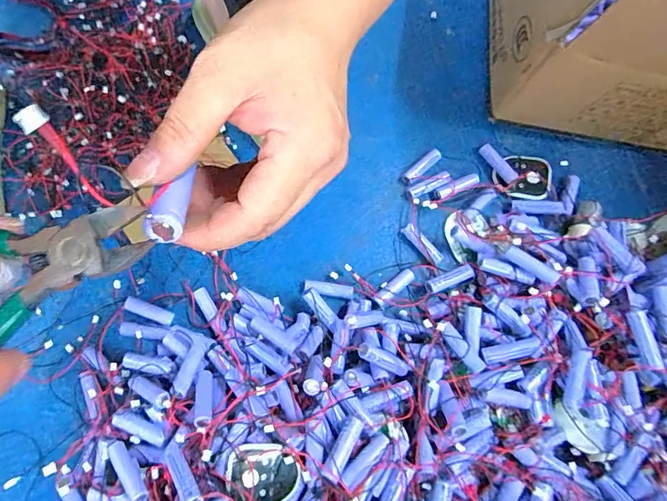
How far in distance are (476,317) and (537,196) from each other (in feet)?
0.56

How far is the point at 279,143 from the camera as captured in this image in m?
0.16

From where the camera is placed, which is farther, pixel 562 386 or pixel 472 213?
pixel 472 213

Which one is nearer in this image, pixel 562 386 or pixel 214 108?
pixel 214 108

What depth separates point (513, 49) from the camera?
1.601 feet

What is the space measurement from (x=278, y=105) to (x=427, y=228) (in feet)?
1.25

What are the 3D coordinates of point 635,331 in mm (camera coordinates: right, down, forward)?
(262, 70, 454)

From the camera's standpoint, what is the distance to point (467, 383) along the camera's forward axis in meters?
0.44

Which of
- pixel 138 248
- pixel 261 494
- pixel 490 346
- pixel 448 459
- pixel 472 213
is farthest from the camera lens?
pixel 472 213

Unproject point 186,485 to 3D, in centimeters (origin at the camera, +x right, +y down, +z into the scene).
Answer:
(-10.9, 16.9, 33.4)

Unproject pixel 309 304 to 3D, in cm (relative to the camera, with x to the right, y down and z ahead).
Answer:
(-2.6, 5.3, 46.4)

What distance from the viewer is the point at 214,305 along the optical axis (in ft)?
1.49

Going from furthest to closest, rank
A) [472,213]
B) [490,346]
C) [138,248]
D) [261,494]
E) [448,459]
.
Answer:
[472,213], [490,346], [448,459], [261,494], [138,248]

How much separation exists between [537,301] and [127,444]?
1.287ft

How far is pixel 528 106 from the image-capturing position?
0.49 metres

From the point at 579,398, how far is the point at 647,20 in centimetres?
31.3

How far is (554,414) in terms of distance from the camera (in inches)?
18.21

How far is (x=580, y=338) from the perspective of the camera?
44.8cm

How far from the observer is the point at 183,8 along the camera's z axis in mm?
529

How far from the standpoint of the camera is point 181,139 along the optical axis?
158mm

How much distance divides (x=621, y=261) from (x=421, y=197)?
0.626ft

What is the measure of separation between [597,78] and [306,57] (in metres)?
0.39

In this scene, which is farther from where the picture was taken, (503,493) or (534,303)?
(534,303)
